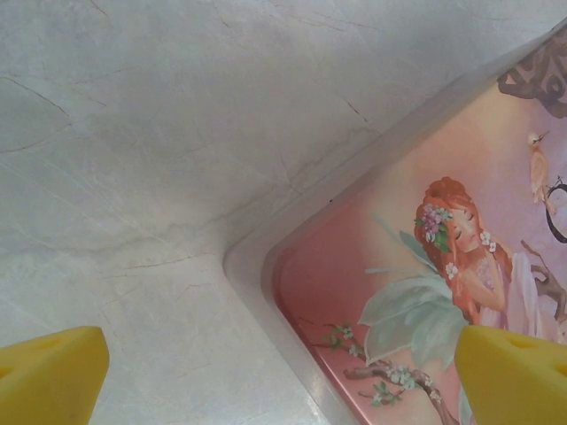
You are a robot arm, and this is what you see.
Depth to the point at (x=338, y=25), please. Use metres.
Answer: 0.223 m.
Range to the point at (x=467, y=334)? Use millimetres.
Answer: 89 mm.
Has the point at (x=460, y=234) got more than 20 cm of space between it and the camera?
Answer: No.
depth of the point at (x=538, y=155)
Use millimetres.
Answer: 155 mm.
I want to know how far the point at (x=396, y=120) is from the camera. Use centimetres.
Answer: 23.4 cm.
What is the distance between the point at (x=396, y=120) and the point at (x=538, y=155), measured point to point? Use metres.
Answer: 0.095 m.
